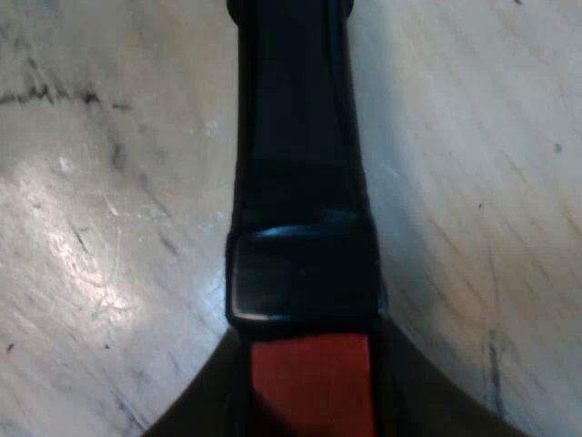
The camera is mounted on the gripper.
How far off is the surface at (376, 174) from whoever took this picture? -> I'd say 0.131 metres.
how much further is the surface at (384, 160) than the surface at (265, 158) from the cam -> Roughly 0.039 metres farther from the camera.
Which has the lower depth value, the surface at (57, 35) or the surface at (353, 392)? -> The surface at (353, 392) is nearer.
